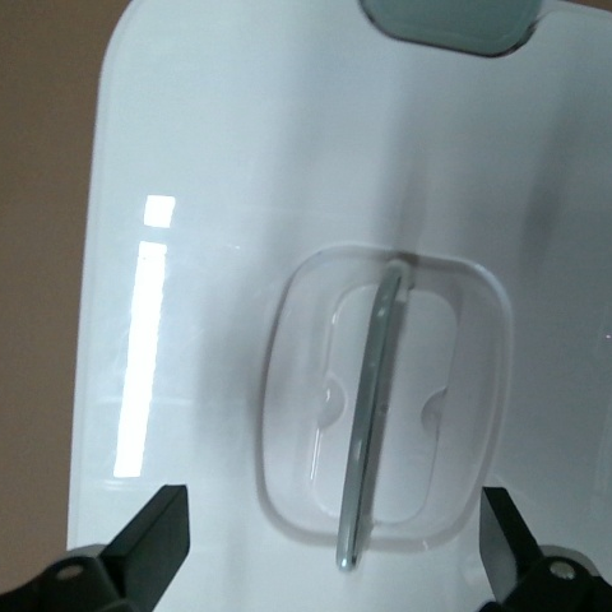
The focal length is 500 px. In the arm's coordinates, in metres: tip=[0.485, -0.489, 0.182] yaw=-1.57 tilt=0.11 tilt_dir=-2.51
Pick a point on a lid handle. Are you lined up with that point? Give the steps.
Lid handle: at (370, 435)
Spot straight below the gripper: (336, 441)
Error right in the picture: about 0.014 m
Error up in the picture: about 0.003 m
Picture right, in the arm's axes = (cos(yaw), sin(yaw)) = (cos(-1.57), sin(-1.57)) = (0.001, -1.000)
Picture up, in the arm's axes = (-sin(yaw), cos(yaw)) = (1.000, 0.001)
Move = error right * picture right + error up * picture up = 0.014 * (0.001, -1.000) + 0.003 * (1.000, 0.001) = (0.003, -0.014) m
Goal = tip + move = (0.485, -0.489) + (0.003, -0.014) = (0.488, -0.503) m
Length of the move = sqrt(0.003^2 + (-0.014)^2) = 0.014 m
Lined up (within 0.02 m)? 0.014 < 0.02, so yes
